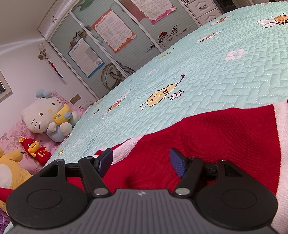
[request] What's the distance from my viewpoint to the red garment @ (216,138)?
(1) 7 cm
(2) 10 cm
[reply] (2)
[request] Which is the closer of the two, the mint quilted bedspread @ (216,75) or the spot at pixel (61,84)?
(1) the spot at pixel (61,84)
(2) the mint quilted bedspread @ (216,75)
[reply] (2)
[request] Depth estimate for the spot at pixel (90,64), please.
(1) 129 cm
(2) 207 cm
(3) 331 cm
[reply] (2)
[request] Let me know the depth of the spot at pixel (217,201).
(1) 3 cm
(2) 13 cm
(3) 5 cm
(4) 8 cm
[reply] (3)
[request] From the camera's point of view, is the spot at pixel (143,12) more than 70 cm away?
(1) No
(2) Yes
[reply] (2)
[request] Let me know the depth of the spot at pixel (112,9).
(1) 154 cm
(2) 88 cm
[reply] (1)
